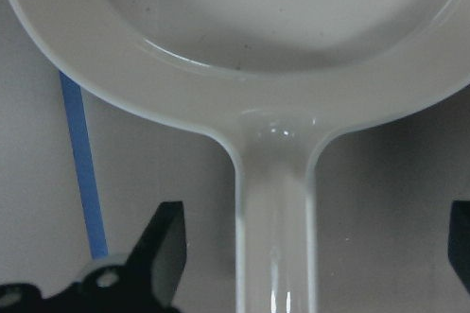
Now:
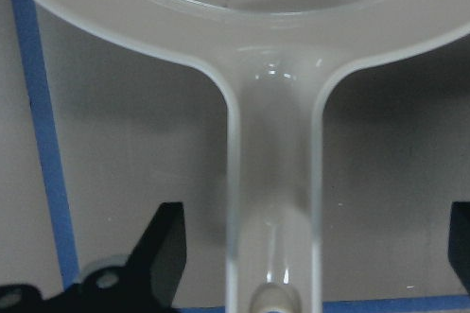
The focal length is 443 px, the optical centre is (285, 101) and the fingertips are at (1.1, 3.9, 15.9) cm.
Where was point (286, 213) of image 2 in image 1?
[287, 252]
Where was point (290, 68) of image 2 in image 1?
[289, 126]
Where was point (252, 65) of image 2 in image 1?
[256, 125]
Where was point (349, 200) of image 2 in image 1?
[355, 236]
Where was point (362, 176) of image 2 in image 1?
[367, 213]
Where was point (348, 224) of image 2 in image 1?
[355, 257]
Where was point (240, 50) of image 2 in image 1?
[245, 112]
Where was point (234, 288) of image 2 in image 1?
out of view
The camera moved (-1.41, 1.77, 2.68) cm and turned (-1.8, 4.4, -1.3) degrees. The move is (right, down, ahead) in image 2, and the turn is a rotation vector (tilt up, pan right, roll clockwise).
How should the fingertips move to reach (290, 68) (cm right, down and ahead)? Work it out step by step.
Match in image 1: (289, 126)
Lens distortion: small
With the camera's turn undone = (289, 126) rotated by (1.8, -4.4, 1.3) degrees = (255, 112)
Shift in y = 112 − 68 = 44 px
Pixels from centre = 112 − 101 = 11 px
Depth = (focal length × move down − pixels from centre × move ahead) / shift = (443 × 1.77 − 11 × 2.68) / 44 = (784.11 − 29.48) / 44 = 754.63 / 44 = 17.2 cm
Right of the camera = (x − centre x) × depth / focal length = (290 − 285) × 17.2 / 443 = 0.2 cm
Down from the camera = (y − centre y) × depth / focal length = (68 − 101) × 17.2 / 443 = -1.3 cm
Offset = (right, down, depth) − fingertips = (0.2, -1.3, 17.2) − (1.1, 3.9, 15.9) = (-0.9, -5.2, 1.3) cm
Between the fingers? no
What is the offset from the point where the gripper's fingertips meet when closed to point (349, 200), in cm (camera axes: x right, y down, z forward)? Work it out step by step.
Match in image 1: (355, 236)
Lens distortion: small
With the camera's turn undone = (355, 236) rotated by (1.8, -4.4, 1.3) degrees = (317, 221)
Shift in x = 317 − 349 = -32 px
Pixels from centre = 317 − 285 = 32 px
Depth = (focal length × move right − pixels from centre × move ahead) / shift = (443 × (-1.41) − 32 × 2.68) / (-32) = (-624.63 − 85.76) / (-32) = -710.39 / (-32) = 22.2 cm
Right of the camera = (x − centre x) × depth / focal length = (349 − 285) × 22.2 / 443 = 3.2 cm
Down from the camera = (y − centre y) × depth / focal length = (200 − 101) × 22.2 / 443 = 5.0 cm
Offset = (right, down, depth) − fingertips = (3.2, 5.0, 22.2) − (1.1, 3.9, 15.9) = (2.1, 1.1, 6.3) cm
Between the fingers? no
